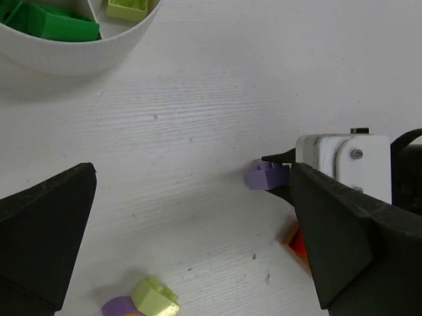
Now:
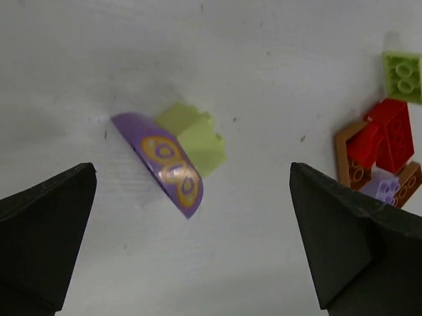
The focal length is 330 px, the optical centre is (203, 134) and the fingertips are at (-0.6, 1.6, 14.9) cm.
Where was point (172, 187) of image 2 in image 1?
out of view
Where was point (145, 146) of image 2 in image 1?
out of view
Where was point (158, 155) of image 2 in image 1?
out of view
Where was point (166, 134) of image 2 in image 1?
[131, 309]
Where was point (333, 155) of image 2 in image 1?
[290, 256]
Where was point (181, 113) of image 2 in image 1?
[143, 286]
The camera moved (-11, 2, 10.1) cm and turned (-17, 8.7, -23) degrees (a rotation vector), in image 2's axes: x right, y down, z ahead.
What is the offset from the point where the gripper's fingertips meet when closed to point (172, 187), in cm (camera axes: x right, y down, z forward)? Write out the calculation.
Same point in image 1: out of view, so can't triangulate
Depth ~ 17.0 cm
Right of the camera = (x - centre x) * depth / focal length = (172 - 203) * 17.0 / 330 = -1.6 cm
Down from the camera = (y - centre y) * depth / focal length = (187 - 134) * 17.0 / 330 = 2.7 cm
From the fingertips = (right, down, depth) - fingertips = (-1.6, 2.7, 17.0) - (-0.6, 1.6, 14.9) = (-1.0, 1.1, 2.1) cm
Between the fingers? no
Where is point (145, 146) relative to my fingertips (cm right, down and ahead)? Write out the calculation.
Same point in image 1: out of view, so can't triangulate
Depth ~ 15.8 cm
Right of the camera = (x - centre x) * depth / focal length = (145 - 203) * 15.8 / 330 = -2.8 cm
Down from the camera = (y - centre y) * depth / focal length = (146 - 134) * 15.8 / 330 = 0.6 cm
From the fingertips = (right, down, depth) - fingertips = (-2.8, 0.6, 15.8) - (-0.6, 1.6, 14.9) = (-2.2, -1.0, 0.9) cm
Between the fingers? maybe
